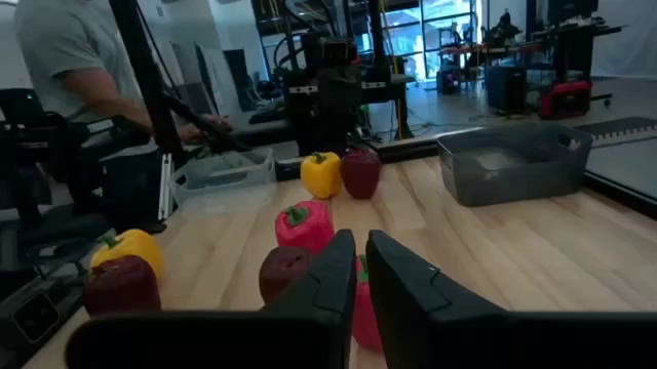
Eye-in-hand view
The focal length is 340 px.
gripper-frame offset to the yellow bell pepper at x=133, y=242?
25.3 centimetres to the left, 15.1 centimetres down and 26.0 centimetres forward.

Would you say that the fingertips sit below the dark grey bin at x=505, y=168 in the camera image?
Yes.

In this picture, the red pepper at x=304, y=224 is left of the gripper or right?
Left.

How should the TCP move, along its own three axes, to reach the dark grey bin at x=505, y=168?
23.5 centimetres to the right, 8.5 centimetres down and 35.4 centimetres forward.

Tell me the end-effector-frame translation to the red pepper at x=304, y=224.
4.2 centimetres to the left, 12.0 centimetres down and 24.8 centimetres forward.

